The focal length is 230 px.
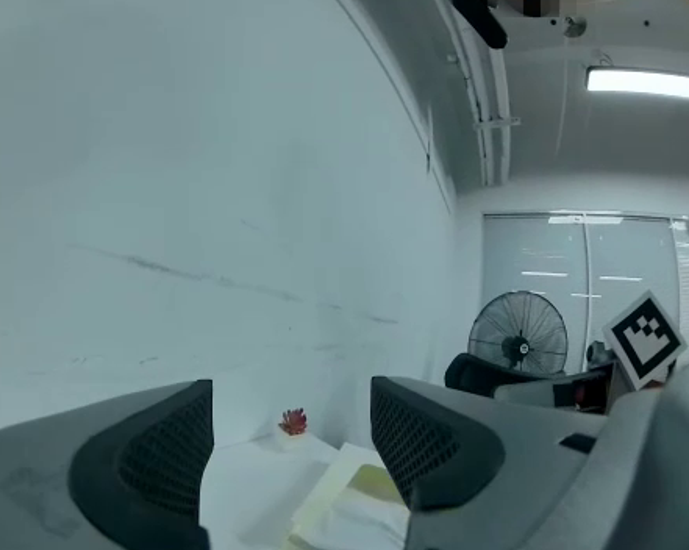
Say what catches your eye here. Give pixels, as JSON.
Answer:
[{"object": "sheet", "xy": [355, 532]}]

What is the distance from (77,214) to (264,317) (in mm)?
334

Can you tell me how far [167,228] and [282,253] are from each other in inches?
8.65

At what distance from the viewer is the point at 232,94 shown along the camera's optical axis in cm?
31.2

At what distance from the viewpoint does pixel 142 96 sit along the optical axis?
0.194m

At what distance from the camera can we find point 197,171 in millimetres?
282

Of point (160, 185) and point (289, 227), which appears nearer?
point (160, 185)

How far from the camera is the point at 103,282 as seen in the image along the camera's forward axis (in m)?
0.187

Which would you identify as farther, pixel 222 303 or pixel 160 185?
pixel 222 303

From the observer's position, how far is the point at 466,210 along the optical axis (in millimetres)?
2471

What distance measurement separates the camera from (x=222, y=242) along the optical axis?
32.9 centimetres

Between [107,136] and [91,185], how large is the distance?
2.64 inches

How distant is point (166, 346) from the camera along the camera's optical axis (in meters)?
0.259

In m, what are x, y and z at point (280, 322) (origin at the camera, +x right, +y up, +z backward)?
(-0.124, -0.096, -0.449)

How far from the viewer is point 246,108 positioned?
1.116ft

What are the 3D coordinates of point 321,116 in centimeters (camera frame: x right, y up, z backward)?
(-4.4, 39.8, -52.2)

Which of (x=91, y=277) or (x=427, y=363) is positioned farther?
(x=427, y=363)

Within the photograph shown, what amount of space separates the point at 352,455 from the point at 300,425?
12.0 centimetres
